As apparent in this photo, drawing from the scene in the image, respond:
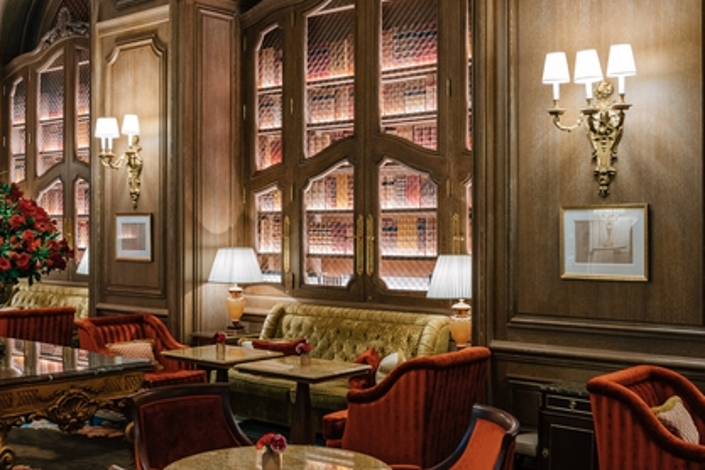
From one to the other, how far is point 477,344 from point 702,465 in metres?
1.95

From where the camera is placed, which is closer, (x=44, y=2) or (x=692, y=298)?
(x=692, y=298)

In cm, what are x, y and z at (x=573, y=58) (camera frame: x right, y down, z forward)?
(125, -100, 538)

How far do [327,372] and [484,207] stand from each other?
1.36 meters

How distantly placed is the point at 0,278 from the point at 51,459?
6.32 ft

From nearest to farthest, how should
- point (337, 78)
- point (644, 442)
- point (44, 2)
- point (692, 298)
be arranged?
1. point (644, 442)
2. point (692, 298)
3. point (337, 78)
4. point (44, 2)

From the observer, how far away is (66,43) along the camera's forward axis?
974 cm

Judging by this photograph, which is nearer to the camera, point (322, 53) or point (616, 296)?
point (616, 296)

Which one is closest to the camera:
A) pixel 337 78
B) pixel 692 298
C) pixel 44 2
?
pixel 692 298

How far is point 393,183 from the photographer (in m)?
7.19

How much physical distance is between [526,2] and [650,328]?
6.58 ft

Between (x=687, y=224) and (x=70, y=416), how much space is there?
3217mm

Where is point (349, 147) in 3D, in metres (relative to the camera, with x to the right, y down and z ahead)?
(-0.03, -0.68, 7.36)

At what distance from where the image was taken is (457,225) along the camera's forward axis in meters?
6.74

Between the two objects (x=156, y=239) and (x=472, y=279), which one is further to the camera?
(x=156, y=239)

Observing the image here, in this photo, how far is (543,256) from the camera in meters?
5.51

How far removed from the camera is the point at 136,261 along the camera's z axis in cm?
809

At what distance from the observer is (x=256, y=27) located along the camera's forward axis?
26.5ft

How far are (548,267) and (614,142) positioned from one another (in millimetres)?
804

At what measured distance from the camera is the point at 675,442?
13.1 ft

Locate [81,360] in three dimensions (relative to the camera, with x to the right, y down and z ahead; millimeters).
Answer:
(-1331, 620, 4641)

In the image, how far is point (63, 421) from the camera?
4245mm

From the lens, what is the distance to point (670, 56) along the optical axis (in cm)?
504
